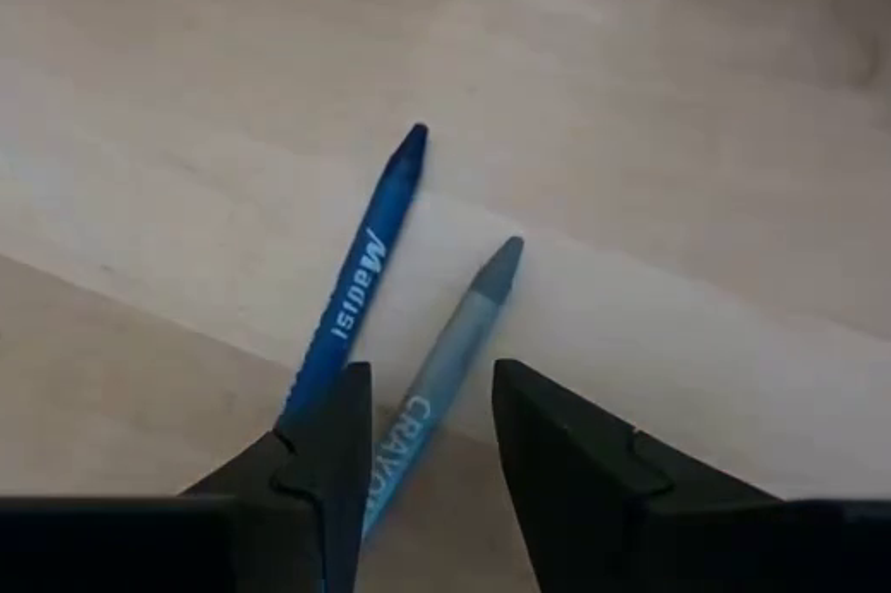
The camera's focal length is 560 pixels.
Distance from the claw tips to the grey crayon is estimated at 0.013 m.
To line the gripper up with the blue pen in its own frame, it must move 0.010 m up.
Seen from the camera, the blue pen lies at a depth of 0.121 m.
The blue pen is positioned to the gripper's left.
